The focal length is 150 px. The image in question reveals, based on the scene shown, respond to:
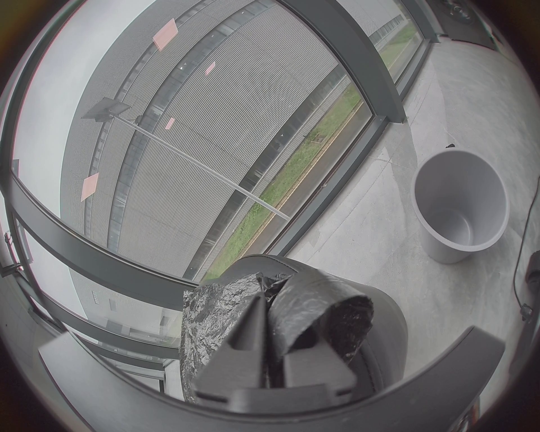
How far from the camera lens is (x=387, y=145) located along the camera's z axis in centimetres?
52.7

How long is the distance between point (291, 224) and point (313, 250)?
18.8 centimetres

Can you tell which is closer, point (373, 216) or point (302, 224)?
point (373, 216)

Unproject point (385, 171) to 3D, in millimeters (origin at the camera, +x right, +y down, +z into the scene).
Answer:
(492, -195, 507)

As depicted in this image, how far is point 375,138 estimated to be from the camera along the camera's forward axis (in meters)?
0.574

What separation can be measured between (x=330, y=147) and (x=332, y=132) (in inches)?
2.81

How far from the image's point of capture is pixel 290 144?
1.894 ft

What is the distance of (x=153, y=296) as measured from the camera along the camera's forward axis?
1.753 ft

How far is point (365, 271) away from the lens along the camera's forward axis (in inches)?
17.04

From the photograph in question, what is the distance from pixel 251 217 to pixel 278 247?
0.224 metres

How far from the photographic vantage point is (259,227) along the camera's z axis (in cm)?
71.4

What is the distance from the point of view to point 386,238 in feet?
1.377

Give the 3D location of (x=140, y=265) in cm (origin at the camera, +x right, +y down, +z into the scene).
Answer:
(-67.6, 25.2, 58.2)

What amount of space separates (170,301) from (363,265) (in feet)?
2.877

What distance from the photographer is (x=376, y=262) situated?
0.417 metres

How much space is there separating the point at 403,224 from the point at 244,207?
620mm

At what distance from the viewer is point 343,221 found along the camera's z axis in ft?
1.913

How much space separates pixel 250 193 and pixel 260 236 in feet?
0.796

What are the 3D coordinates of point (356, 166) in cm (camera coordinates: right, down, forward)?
(41.6, -24.5, 61.9)
